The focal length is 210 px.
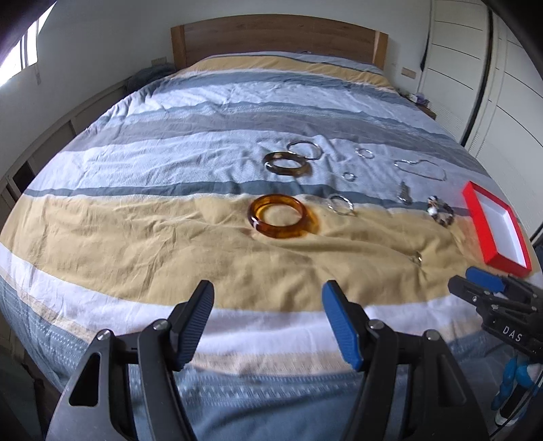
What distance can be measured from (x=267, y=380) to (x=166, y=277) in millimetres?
151

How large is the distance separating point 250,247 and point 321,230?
0.09 m

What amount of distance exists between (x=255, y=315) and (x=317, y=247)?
0.10 m

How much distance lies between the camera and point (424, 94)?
130.1 cm

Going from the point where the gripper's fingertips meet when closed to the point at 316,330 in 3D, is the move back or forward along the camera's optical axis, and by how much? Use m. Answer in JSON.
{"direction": "forward", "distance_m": 0.046}

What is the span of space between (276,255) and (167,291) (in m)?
0.13

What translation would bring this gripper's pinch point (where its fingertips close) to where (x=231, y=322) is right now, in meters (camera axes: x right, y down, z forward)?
(-0.035, 0.054, 0.051)

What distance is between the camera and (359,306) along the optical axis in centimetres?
8.7

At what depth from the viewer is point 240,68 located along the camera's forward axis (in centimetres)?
103.7

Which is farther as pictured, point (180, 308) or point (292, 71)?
point (292, 71)

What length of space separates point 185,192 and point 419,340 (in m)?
0.32

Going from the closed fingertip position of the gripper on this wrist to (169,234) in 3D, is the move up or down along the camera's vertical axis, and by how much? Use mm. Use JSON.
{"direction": "up", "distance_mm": 27}

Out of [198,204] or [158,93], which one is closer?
[198,204]

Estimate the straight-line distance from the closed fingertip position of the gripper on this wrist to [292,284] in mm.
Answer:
83

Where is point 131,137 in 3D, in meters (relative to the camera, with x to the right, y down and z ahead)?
(-0.379, -0.251, 0.444)

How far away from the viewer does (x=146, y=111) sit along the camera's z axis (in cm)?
59.1

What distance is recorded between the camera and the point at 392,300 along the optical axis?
19.7cm

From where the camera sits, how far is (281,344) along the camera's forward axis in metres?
0.17

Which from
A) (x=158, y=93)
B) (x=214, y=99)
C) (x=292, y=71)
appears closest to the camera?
(x=214, y=99)

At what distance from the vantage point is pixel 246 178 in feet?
1.03

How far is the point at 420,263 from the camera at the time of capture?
0.752 ft

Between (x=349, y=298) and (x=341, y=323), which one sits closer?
(x=341, y=323)

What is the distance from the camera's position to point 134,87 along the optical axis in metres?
1.20

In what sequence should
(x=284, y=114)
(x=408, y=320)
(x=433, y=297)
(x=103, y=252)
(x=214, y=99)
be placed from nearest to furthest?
1. (x=408, y=320)
2. (x=433, y=297)
3. (x=103, y=252)
4. (x=284, y=114)
5. (x=214, y=99)

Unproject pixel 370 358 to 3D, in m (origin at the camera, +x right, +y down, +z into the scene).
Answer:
(0.036, 0.047, 0.058)

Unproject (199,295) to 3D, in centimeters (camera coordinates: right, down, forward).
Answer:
(-3.5, 3.3, 9.7)

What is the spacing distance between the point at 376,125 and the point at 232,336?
0.64 meters
